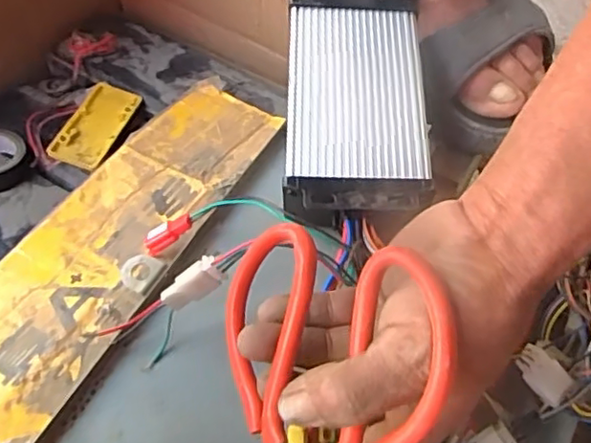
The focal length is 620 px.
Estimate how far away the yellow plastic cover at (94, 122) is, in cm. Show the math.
Endpoints: (125, 90), (68, 164)
Real span: about 7.2 cm
Span in pixels = sqrt((125 - 68)^2 + (164 - 90)^2) = 93 px
Distance from the camera = focal length * real span / span in pixels = 620 * 7.2 / 93 = 48.0 cm
